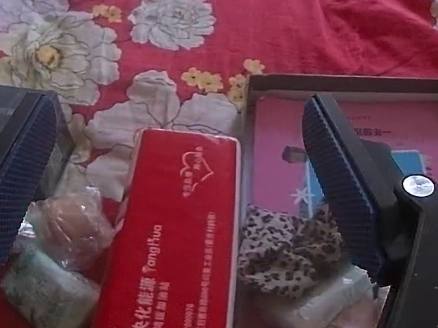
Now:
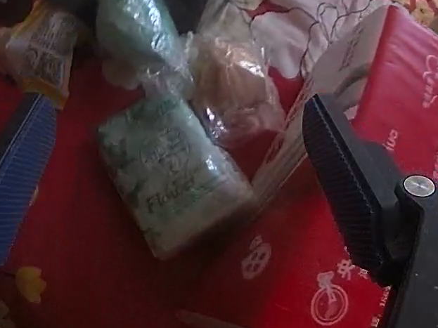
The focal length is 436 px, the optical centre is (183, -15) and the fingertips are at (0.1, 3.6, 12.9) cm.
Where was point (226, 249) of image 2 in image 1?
out of view
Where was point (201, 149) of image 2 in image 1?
[56, 277]
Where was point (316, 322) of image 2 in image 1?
out of view
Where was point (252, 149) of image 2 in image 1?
[99, 263]
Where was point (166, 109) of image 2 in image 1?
[29, 260]
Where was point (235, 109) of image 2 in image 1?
[75, 243]
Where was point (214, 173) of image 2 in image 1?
[68, 290]
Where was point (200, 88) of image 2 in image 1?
[46, 238]
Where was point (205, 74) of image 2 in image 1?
[45, 228]
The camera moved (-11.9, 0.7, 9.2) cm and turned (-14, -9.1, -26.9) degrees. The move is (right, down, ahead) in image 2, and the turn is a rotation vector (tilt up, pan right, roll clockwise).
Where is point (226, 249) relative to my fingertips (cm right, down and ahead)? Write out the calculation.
Match in image 1: out of view, so can't triangulate
Depth ≈ 17.1 cm
Right of the camera ≈ 1.9 cm
Down from the camera ≈ 12.0 cm
Offset = (right, down, depth) - fingertips = (1.9, 12.0, 17.1) - (0.1, 3.6, 12.9) = (1.8, 8.4, 4.2) cm
Is that point where the fingertips would close? no
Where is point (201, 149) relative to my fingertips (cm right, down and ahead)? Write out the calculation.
Match in image 1: (56, 277)
Lens distortion: too large to triangulate
Depth ≈ 19.3 cm
Right of the camera ≈ 0.9 cm
Down from the camera ≈ 7.7 cm
Offset = (right, down, depth) - fingertips = (0.9, 7.7, 19.3) - (0.1, 3.6, 12.9) = (0.8, 4.1, 6.4) cm
Is that point where the fingertips would close? no
